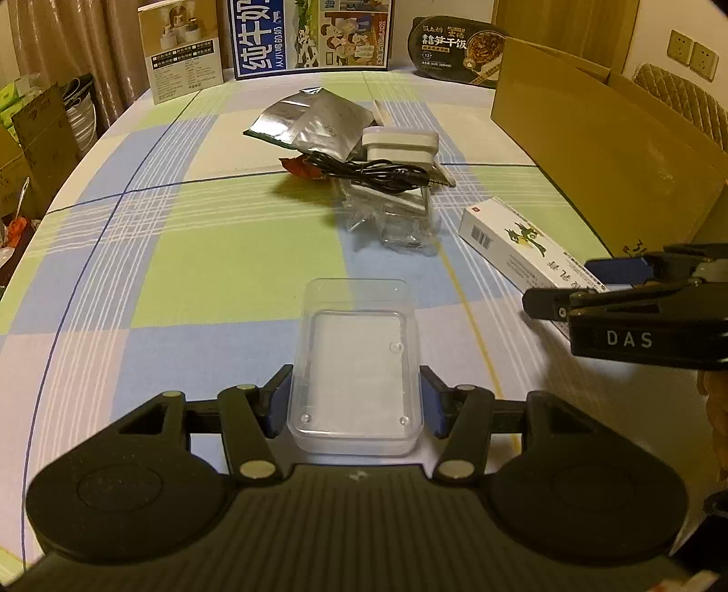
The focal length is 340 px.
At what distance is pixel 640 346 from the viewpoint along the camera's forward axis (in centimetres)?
9.8

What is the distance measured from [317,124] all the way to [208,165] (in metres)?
0.136

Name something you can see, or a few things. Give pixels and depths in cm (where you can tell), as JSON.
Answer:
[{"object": "checked tabletop", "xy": [181, 273], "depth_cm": 21.7}, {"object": "clear plastic case", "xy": [353, 387]}]

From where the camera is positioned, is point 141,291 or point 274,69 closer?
point 141,291

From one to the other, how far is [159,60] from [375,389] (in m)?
0.585

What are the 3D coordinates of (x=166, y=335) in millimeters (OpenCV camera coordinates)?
(-117, 28, 183)

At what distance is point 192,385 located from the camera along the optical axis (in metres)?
0.164

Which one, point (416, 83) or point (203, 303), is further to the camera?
point (416, 83)

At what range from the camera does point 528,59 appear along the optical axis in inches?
11.40

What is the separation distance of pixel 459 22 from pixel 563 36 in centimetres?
39.8

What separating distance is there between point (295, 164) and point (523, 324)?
20.9cm

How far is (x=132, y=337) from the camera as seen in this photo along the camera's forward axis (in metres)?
0.180

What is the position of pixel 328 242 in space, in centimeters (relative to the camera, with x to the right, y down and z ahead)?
(-2.1, -3.3, 24.0)

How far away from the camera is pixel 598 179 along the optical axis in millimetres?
242

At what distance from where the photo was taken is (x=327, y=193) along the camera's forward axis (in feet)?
0.916

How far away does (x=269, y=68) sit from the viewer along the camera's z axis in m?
0.492

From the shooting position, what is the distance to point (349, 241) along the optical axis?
24.2cm
